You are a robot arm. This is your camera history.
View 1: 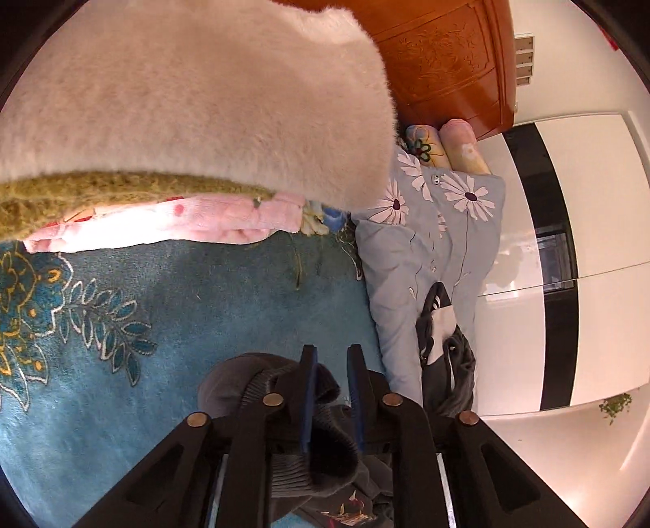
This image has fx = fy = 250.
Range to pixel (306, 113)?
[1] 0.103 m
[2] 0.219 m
[1] 0.103 m
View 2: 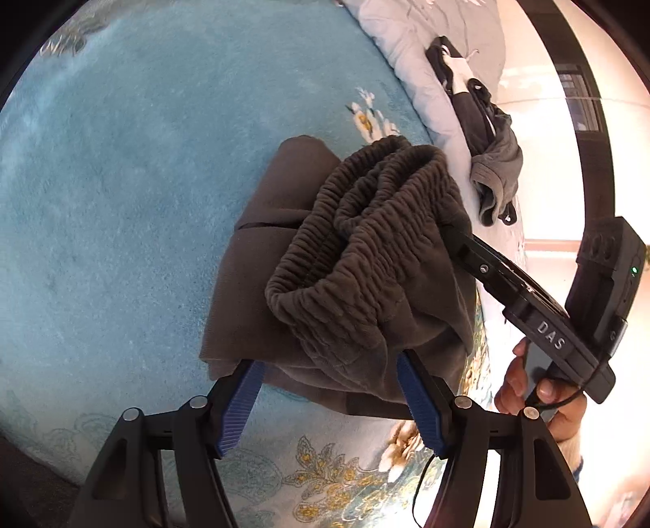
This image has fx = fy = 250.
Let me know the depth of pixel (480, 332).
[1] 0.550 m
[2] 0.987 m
[1] 0.550 m
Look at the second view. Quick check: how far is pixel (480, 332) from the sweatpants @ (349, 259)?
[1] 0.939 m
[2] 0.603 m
[2] 0.603 m
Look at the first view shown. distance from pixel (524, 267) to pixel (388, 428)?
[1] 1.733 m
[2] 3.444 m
[1] 1.733 m
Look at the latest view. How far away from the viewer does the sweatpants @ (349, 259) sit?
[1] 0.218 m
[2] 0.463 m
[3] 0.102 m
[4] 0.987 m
[3] 0.102 m
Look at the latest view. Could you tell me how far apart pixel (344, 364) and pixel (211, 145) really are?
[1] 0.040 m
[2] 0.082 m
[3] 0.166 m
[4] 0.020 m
[3] 0.166 m
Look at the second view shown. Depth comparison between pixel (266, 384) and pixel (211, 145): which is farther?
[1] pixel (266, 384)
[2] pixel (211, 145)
[1] pixel (266, 384)
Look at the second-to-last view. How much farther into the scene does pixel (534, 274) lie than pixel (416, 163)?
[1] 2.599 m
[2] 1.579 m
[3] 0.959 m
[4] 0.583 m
[4] 0.583 m
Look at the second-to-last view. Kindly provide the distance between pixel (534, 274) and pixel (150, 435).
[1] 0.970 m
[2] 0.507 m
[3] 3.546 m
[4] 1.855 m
[4] 1.855 m
